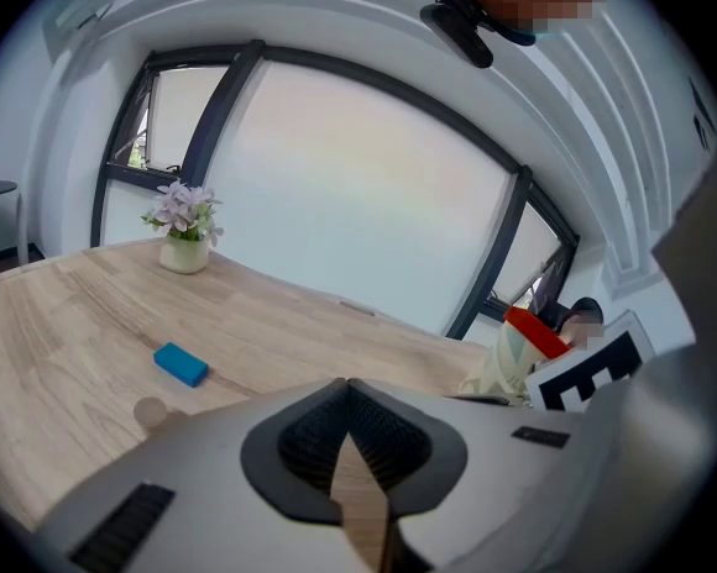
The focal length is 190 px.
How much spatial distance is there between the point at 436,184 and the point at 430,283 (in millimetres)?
523

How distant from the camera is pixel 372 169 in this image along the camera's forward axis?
0.79m

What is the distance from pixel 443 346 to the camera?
0.57 metres

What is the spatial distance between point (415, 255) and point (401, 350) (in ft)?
2.06

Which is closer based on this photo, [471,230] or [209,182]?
[209,182]

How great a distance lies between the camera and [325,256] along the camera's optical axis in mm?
877

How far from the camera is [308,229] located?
82.7cm

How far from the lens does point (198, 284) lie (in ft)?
1.00

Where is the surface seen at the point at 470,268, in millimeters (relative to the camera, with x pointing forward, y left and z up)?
(1019, -659, 102)

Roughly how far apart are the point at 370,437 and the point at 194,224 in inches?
16.60

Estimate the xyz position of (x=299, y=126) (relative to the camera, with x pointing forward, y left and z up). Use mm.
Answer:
(676, 260, 749)

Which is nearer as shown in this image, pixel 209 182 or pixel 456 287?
pixel 209 182

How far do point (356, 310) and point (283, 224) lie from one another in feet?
1.82

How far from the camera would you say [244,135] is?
2.106 feet

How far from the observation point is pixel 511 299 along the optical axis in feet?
4.53

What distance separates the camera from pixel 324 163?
749 millimetres

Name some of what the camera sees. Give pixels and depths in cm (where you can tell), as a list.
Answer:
- tan cylinder block (148, 411)
- blue block (181, 364): 14.2 cm

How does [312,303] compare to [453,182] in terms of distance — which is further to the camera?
[453,182]
